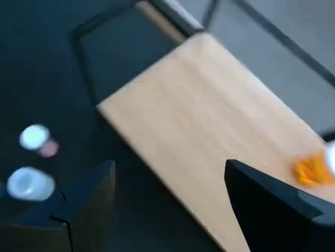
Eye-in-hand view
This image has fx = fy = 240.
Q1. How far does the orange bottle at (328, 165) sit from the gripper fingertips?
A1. 21.9 cm

